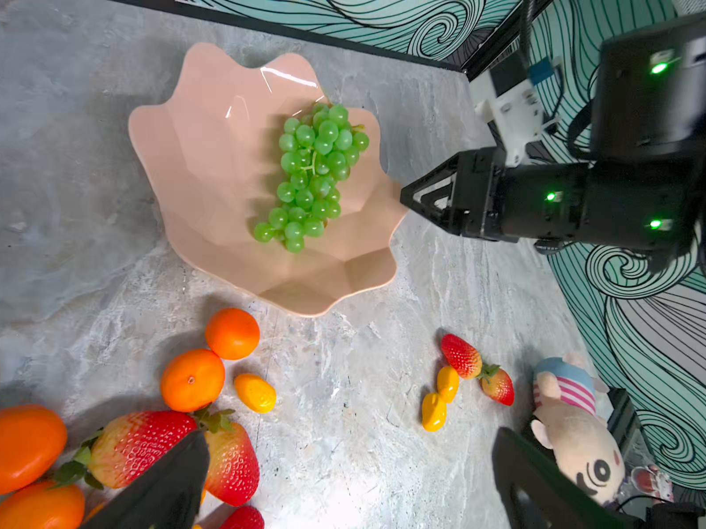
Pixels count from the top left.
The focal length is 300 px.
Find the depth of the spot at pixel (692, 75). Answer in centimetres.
15.7 centimetres
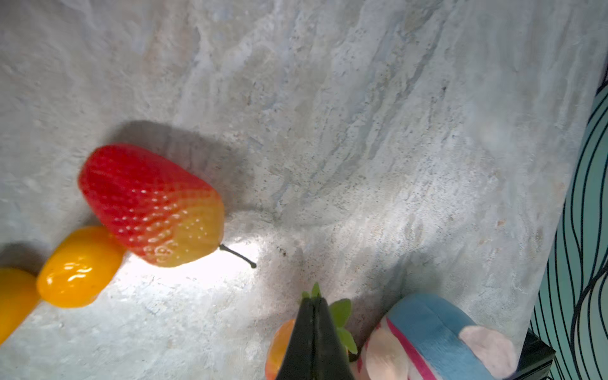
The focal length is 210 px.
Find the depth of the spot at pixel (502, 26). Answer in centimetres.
15.1 centimetres
